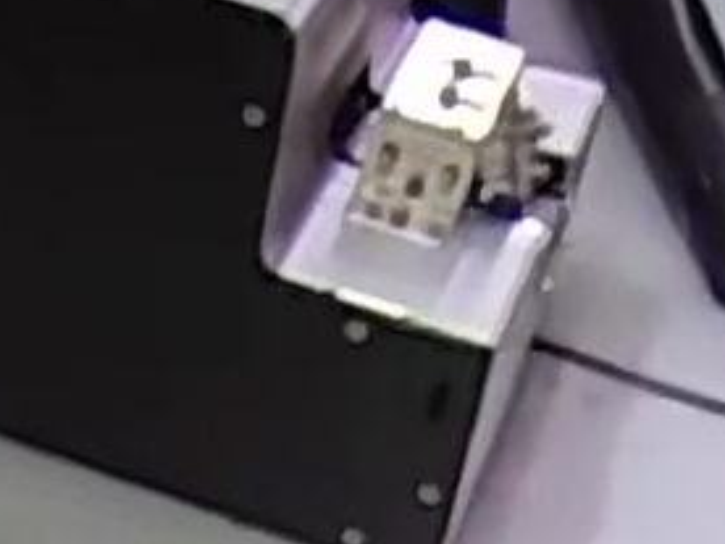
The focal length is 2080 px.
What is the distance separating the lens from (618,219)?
606mm

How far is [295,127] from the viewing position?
19.03 inches

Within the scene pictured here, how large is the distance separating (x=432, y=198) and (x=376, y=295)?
1.43 inches

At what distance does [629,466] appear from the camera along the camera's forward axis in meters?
0.536

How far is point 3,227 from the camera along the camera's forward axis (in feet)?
1.523

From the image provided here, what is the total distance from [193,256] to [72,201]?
29 millimetres

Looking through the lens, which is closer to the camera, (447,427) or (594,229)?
(447,427)

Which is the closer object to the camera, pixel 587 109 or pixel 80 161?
pixel 80 161

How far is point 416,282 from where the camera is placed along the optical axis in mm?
470

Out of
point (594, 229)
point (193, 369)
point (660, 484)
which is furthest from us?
point (594, 229)

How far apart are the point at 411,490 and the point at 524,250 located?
61 millimetres

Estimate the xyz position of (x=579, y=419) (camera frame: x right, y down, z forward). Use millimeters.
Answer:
(55, 37, 543)

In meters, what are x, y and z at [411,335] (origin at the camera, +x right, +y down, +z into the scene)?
(0.010, 0.014, 0.459)

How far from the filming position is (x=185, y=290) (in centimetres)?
46.7

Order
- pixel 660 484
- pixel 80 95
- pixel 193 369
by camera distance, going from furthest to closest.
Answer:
pixel 660 484, pixel 193 369, pixel 80 95

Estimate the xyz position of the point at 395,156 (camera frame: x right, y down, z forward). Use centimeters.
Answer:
(0.8, -2.7, 49.0)

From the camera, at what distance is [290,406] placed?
0.483m

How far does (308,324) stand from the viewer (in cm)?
46.5

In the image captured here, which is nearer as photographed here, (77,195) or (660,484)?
(77,195)

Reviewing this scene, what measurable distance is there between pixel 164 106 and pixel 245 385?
3.12 inches

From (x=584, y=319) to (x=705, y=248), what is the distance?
0.129 feet

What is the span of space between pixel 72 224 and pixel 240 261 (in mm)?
39

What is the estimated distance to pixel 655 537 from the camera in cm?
51.6
